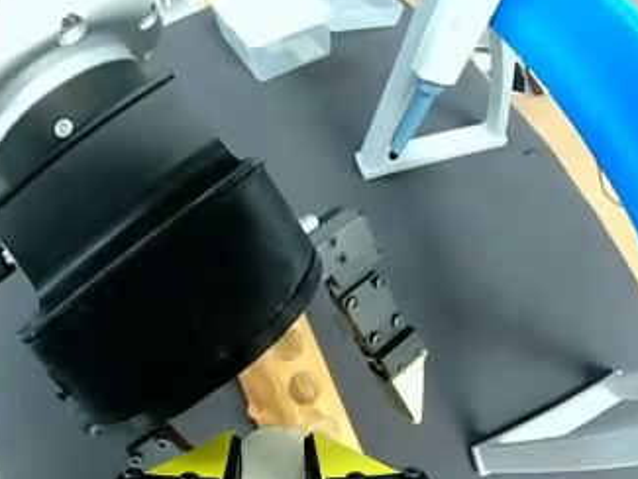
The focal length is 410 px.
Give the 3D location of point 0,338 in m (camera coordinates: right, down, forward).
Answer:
(-0.347, 0.101, 0.346)

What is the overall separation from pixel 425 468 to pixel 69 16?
0.347 metres

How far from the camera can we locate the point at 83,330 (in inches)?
2.35

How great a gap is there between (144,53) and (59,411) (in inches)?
13.65

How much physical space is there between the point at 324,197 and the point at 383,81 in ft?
0.561

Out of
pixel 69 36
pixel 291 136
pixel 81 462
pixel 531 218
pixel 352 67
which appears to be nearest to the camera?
pixel 69 36

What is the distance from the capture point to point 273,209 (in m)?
0.079

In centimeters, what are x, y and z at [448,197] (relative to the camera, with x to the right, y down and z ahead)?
(12.4, -4.2, 38.4)

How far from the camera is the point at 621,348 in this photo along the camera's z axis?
0.308m

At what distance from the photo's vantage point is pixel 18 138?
94mm

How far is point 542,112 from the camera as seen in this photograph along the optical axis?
1.414 metres

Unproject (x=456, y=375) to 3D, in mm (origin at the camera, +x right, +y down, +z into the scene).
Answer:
(115, 109, 315)

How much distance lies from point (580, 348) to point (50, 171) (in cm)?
39.7

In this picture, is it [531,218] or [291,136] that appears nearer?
[531,218]

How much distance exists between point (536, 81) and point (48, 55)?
1.786 metres

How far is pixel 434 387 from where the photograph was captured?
1.025 feet

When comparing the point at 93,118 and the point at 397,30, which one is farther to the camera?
the point at 397,30

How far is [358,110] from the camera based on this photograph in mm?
434

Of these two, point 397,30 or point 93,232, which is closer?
point 93,232

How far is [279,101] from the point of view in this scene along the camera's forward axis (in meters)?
0.447

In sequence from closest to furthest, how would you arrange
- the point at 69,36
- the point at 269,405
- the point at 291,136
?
the point at 69,36
the point at 269,405
the point at 291,136

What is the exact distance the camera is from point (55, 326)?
0.194 ft

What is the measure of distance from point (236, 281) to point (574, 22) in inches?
7.60
